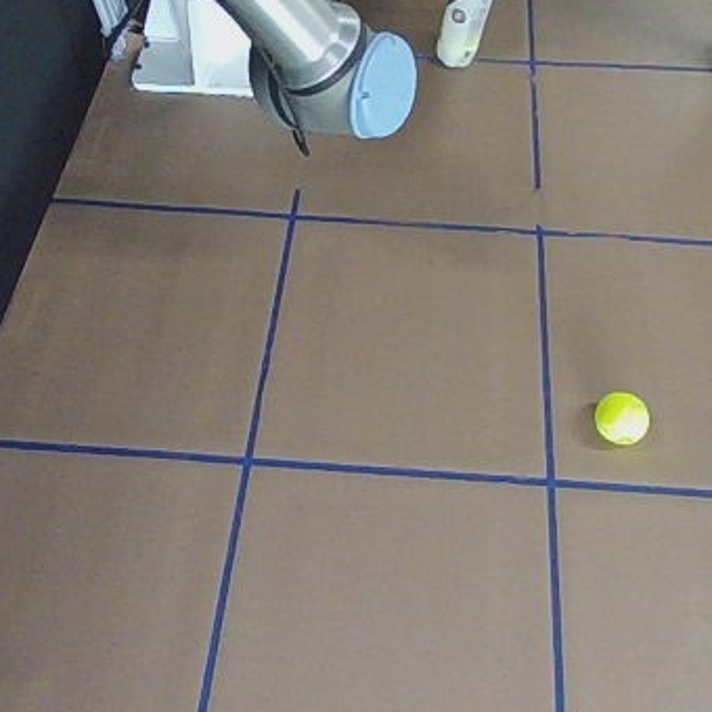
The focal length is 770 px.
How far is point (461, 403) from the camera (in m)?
1.07
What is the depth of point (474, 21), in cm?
135.9
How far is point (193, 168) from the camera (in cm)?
131.6
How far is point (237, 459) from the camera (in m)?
1.03
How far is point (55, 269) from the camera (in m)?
1.20
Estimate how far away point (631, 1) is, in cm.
157.8
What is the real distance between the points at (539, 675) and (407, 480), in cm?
26.8
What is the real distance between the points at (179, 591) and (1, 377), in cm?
40.6
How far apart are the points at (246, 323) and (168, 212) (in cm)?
25.4
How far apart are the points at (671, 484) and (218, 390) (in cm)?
62.1
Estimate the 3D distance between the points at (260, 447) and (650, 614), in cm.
52.4
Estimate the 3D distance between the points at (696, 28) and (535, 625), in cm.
115.5
